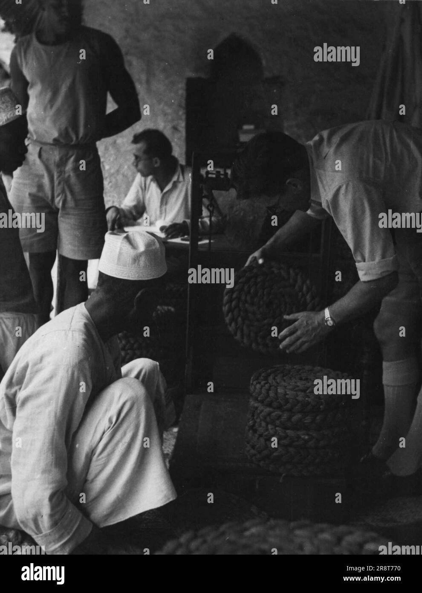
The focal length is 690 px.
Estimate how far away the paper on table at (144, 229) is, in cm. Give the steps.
Edges: (124, 227), (164, 235)
True span ≈ 19.5 cm
Span in pixels = sqrt((164 - 124)^2 + (235 - 227)^2) = 41 px
Distance from the camera = focal length * true span / span in pixels = 690 * 19.5 / 41 = 328.2 cm
